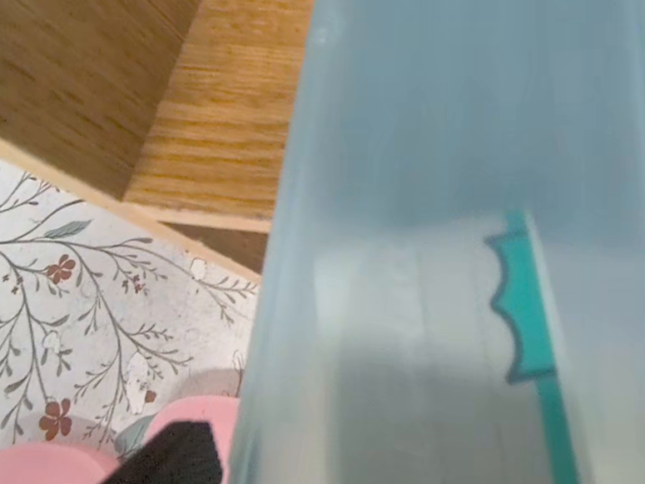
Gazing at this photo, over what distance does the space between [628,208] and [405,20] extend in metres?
0.06

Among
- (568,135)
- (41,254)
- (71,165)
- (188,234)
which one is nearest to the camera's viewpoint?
(568,135)

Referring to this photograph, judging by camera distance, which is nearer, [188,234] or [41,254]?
[188,234]

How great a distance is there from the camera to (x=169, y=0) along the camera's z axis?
0.15m

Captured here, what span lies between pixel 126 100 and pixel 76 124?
0.01 metres

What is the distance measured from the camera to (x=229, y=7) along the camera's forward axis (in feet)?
0.52

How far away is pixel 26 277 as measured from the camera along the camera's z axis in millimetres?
395

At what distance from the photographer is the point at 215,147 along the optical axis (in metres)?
0.15

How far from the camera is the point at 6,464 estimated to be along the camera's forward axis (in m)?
0.33

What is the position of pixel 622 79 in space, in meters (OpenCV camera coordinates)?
(0.057, -0.028, 0.094)

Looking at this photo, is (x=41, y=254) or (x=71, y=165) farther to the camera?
(x=41, y=254)

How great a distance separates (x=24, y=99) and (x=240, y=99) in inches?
1.71

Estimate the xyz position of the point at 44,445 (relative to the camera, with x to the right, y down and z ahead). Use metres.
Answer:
(-0.127, 0.087, 0.333)

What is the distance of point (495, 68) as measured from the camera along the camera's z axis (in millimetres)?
103

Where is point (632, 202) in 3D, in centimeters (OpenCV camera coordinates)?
(5.4, -0.6, 8.9)

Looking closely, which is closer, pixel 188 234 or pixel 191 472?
pixel 191 472

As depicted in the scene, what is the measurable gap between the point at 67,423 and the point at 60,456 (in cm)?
2.9

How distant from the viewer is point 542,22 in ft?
0.34

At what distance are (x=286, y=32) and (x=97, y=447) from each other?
262 millimetres

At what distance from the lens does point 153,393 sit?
1.120ft

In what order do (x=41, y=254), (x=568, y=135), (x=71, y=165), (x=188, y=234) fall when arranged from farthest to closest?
(x=41, y=254) > (x=188, y=234) > (x=71, y=165) > (x=568, y=135)

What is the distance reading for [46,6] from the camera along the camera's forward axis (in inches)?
4.90

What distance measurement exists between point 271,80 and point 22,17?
0.167ft
